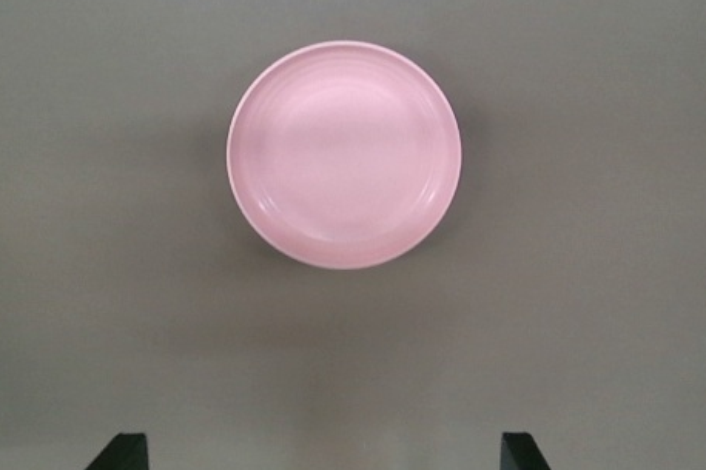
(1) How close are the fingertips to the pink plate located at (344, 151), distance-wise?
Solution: about 38.2 cm
